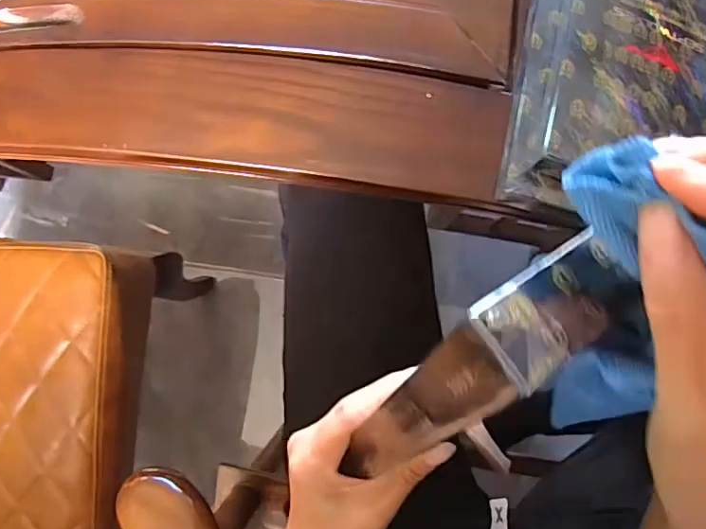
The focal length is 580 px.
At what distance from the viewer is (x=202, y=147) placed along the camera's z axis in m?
0.32

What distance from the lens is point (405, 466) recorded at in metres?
0.30

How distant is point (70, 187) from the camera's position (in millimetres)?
1005

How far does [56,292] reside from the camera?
22.06 inches

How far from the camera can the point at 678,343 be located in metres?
0.14

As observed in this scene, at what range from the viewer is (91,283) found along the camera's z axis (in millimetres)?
560

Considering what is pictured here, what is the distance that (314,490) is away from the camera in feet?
0.98
